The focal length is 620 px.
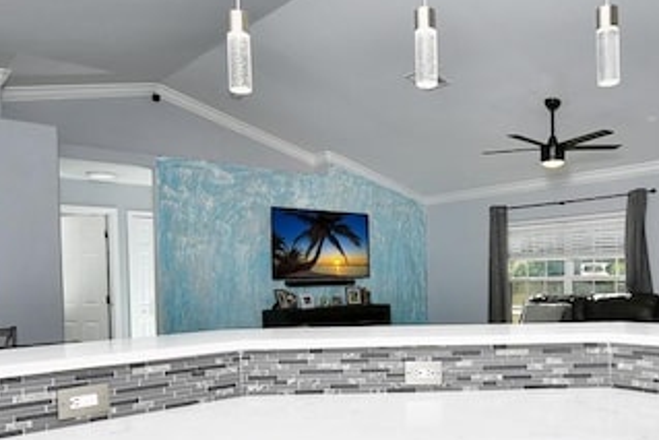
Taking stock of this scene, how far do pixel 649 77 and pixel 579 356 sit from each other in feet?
10.9

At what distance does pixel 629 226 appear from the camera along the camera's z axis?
5.83 m

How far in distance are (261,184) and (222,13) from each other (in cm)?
263

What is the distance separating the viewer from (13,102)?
577 centimetres

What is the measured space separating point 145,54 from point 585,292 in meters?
4.74

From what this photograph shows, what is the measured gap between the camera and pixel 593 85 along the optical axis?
456cm

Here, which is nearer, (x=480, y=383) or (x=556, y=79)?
(x=480, y=383)

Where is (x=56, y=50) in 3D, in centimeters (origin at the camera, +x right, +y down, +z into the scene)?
(-183, -113, 470)

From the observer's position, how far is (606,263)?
6.17 metres

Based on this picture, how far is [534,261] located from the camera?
22.4ft

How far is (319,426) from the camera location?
1.49 metres

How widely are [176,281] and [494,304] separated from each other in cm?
349

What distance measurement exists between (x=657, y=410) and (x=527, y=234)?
5.61 m

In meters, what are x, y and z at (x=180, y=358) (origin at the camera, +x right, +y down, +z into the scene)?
(-0.41, 0.40, 1.79)

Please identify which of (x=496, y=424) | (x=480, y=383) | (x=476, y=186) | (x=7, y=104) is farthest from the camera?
(x=476, y=186)

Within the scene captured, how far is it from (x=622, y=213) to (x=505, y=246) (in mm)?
1412

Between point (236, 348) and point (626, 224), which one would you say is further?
point (626, 224)

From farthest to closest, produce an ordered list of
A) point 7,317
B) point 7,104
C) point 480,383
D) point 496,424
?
point 7,104 > point 7,317 > point 480,383 > point 496,424

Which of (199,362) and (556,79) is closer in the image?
(199,362)

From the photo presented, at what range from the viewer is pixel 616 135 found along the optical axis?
533 centimetres

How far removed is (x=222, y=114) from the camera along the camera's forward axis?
681 centimetres

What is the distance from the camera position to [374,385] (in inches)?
71.4

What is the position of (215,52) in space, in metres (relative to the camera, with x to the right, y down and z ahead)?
(-0.88, -1.33, 5.39)
